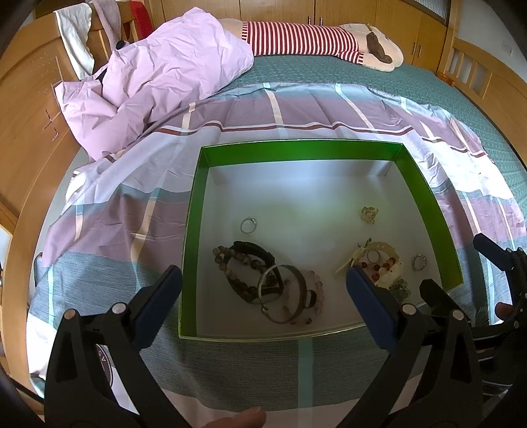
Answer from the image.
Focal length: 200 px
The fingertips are 9.0 cm off the bed.
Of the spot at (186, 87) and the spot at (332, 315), the spot at (332, 315) is lower.
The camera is 21.9 cm above the bed.
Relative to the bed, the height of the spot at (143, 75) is 11.5 cm.
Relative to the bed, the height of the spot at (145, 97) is 7.7 cm.
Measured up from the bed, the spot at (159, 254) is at 0.0 cm.
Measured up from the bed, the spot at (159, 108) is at 4.4 cm.
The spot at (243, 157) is 5.0 cm above the bed.
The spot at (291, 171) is 2.1 cm above the bed.
